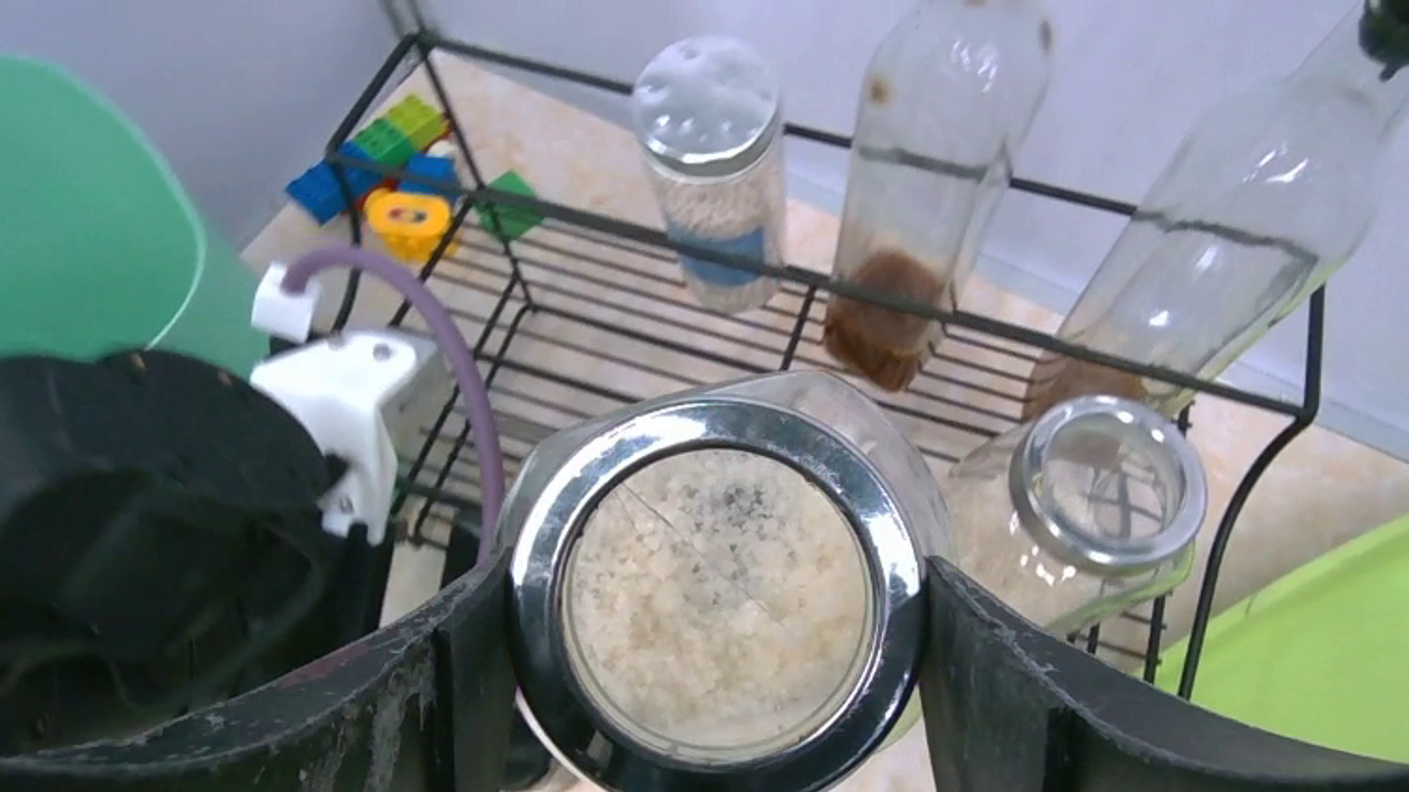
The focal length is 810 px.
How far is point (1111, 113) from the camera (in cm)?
49.7
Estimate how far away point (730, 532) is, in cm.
13.0
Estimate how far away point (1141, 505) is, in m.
0.297
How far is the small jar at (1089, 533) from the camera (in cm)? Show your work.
True span ~ 8.1 cm
Edges: (1034, 422), (1127, 609)
Span in the image = sqrt((1127 - 1034)**2 + (609 - 422)**2) = 209 px
Depth = focal length * true span / span in the image = 810 * 8.1 / 209 = 31.4 cm
